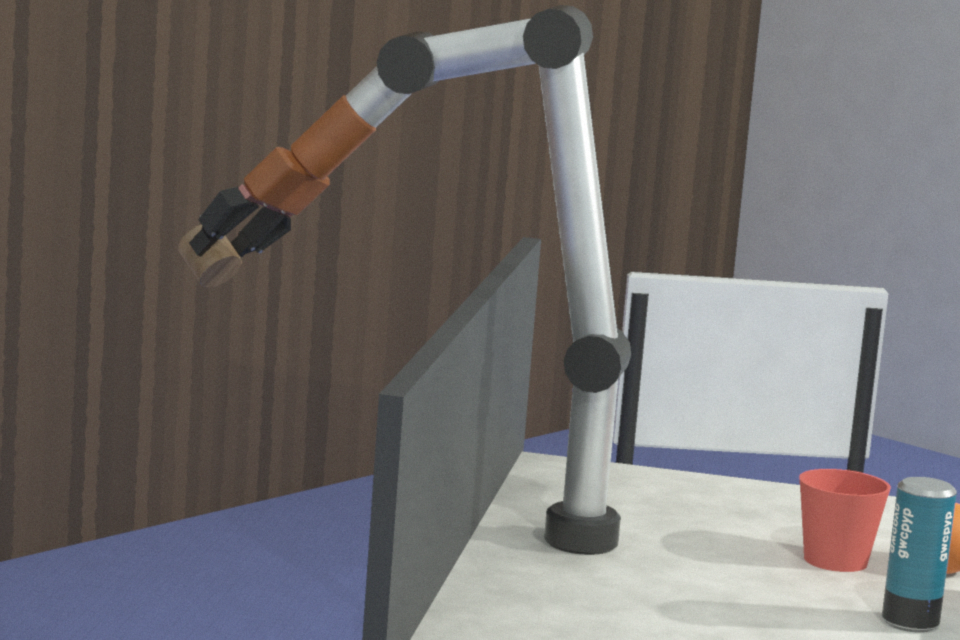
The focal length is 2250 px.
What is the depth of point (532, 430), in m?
5.775
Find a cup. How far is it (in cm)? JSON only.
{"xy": [840, 517], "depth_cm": 217.7}
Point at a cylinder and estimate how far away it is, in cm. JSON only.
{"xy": [211, 261], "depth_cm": 221.9}
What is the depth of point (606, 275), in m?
2.154
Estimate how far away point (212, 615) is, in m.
4.344
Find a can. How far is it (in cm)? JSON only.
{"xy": [918, 554], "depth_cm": 202.4}
